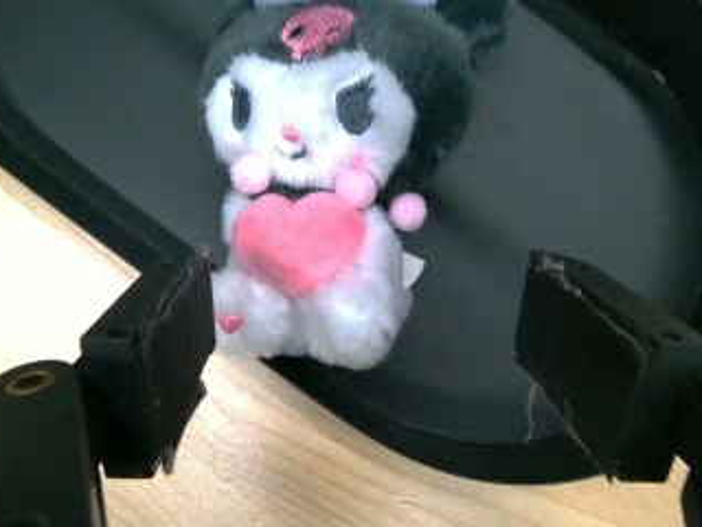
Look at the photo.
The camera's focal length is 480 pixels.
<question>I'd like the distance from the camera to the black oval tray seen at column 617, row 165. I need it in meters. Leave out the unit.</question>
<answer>0.166</answer>
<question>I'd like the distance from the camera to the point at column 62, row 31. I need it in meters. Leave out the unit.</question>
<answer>0.160</answer>
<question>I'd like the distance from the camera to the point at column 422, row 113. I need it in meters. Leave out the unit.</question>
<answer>0.113</answer>
